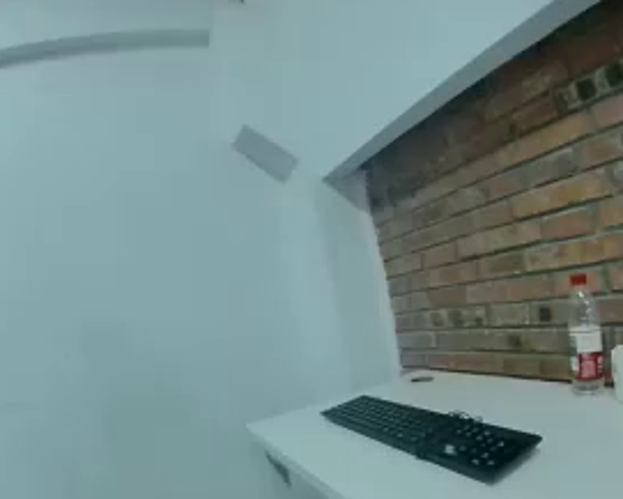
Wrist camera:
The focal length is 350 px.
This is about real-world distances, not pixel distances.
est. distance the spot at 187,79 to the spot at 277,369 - 1108 millimeters
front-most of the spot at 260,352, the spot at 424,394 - The spot at 424,394
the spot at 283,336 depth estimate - 1163 millimeters
